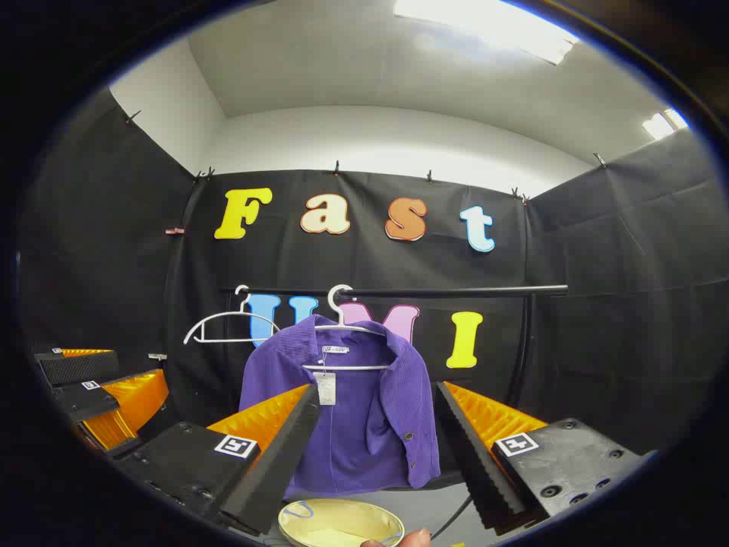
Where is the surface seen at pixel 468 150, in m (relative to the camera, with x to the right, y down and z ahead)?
(0.805, -1.111, 1.558)

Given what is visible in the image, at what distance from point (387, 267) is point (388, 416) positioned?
0.75 metres

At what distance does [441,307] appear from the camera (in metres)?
1.07

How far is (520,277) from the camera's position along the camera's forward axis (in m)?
1.14

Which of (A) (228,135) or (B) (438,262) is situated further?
(A) (228,135)

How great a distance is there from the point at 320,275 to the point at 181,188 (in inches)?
40.31

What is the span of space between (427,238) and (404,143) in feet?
3.17

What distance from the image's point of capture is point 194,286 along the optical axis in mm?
983

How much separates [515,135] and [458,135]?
0.75 metres

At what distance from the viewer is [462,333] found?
1.05m

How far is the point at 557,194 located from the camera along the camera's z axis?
39.00 inches

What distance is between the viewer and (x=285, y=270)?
1040mm

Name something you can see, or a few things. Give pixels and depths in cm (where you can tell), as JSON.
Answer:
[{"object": "purple corduroy shirt", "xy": [363, 410], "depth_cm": 46.8}, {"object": "black rail", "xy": [420, 292], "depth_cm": 41.9}, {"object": "pale yellow hamper", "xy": [340, 523]}, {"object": "white hanger", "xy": [342, 326]}]

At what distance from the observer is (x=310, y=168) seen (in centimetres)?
125.4

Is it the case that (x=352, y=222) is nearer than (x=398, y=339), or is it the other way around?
(x=398, y=339)

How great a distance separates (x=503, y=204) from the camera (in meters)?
1.23

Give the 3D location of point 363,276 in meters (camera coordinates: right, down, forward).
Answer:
(-0.005, 0.013, 1.069)

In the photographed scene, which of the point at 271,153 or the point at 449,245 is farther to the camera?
the point at 271,153
